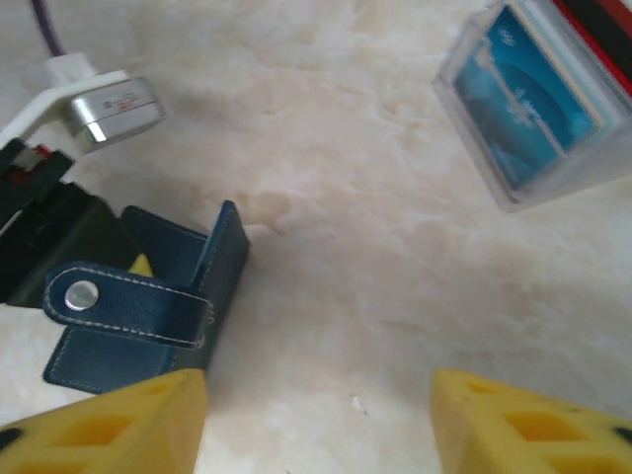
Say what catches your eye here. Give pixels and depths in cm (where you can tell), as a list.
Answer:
- card holder (138, 326): 13.0 cm
- clear rack (499, 183)
- credit cards (523, 99): 19.8 cm

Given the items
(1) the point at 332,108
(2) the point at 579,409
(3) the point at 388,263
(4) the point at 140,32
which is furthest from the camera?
(4) the point at 140,32

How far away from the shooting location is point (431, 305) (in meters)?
0.21

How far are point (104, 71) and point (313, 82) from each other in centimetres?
18.9

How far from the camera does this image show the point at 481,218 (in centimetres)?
22.3

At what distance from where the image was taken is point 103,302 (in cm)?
12.6

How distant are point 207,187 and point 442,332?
0.579ft

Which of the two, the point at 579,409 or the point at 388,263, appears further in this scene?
the point at 388,263

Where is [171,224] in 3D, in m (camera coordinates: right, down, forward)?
(-0.089, -0.010, 0.238)

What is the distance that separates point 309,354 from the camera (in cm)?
21.4

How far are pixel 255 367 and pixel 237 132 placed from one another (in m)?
0.16

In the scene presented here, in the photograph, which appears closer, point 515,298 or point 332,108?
point 515,298

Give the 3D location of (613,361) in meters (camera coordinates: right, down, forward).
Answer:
(0.144, 0.058, 0.186)

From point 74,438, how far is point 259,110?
252mm

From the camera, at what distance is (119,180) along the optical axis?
28.4cm

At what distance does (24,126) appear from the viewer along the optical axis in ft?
0.56

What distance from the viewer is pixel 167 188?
0.895 ft

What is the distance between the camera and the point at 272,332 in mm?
223
